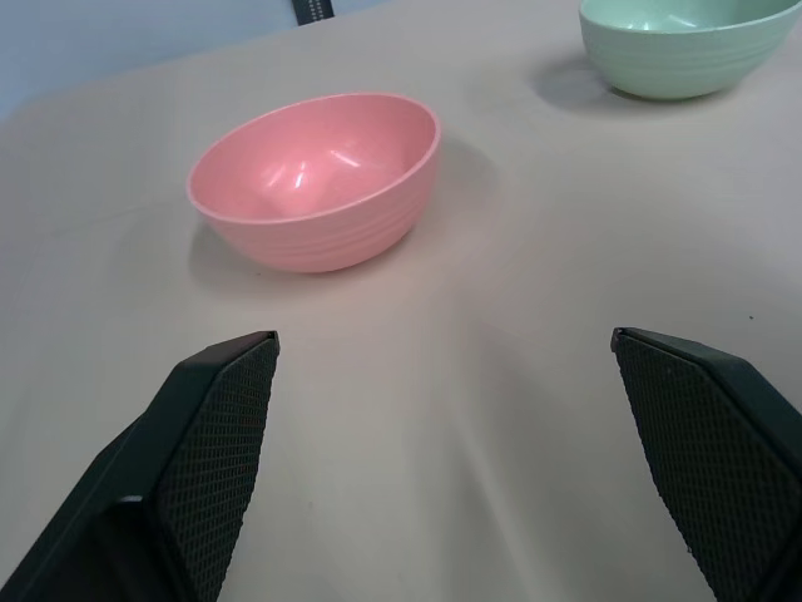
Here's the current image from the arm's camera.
Query: How far should the jaws open to grab the pink bowl at (x=321, y=182)?
Result: 11.7 cm
Query: For this image, determine the depth of the pink bowl at (x=321, y=182).
Result: 31.7 cm
